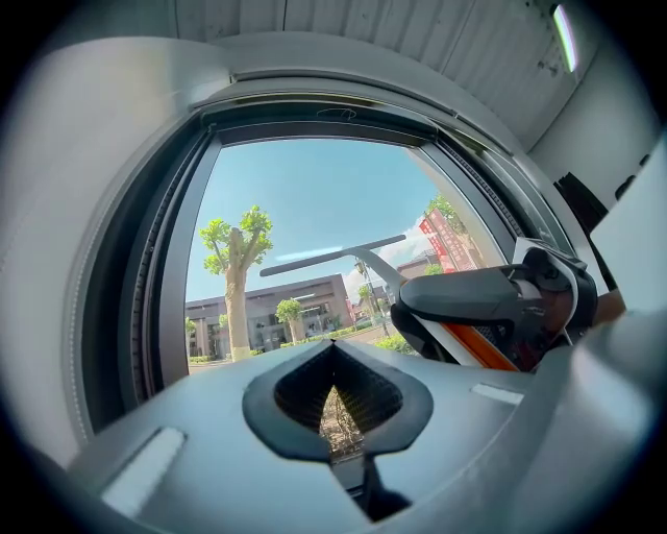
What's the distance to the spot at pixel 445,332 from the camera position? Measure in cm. 8.0 cm
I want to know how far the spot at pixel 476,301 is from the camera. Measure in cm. 6.8 cm
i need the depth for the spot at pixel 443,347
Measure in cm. 8.1 cm
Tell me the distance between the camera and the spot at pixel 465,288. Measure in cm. 7.5 cm
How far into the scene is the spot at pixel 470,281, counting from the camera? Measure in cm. 7.6 cm
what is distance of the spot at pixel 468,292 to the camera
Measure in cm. 7.3 cm
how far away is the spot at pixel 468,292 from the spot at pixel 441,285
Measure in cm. 1.7 cm
